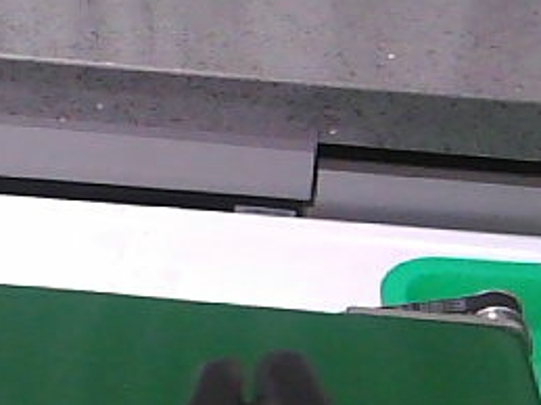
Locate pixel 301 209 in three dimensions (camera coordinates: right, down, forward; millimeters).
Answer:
(20, 4, 645)

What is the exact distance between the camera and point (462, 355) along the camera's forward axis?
42.2 centimetres

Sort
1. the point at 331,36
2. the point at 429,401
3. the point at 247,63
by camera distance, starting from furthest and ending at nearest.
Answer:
the point at 331,36
the point at 247,63
the point at 429,401

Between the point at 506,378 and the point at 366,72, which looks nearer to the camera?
the point at 506,378

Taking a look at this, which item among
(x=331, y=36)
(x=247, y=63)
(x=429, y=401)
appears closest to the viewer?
(x=429, y=401)

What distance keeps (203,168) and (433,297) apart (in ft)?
0.555

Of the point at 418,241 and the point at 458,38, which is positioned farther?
the point at 458,38

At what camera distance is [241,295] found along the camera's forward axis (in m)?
0.567

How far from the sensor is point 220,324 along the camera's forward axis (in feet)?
1.402

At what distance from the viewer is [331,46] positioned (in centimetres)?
63.9

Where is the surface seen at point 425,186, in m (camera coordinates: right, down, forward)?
(0.095, -0.010, 0.633)

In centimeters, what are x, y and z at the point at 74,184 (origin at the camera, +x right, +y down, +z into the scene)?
(-12.2, -1.1, 63.9)

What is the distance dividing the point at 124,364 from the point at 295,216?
26.0 centimetres

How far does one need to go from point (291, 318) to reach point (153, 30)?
271 mm

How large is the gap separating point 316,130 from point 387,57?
7.1 cm

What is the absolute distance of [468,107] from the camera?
1.948ft

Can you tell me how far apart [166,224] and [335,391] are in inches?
9.62

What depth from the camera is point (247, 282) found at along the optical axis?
1.892 feet

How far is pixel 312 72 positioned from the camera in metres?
0.602

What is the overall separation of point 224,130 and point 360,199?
99 millimetres

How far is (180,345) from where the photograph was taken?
0.415 metres

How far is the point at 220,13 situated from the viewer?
67.4 cm
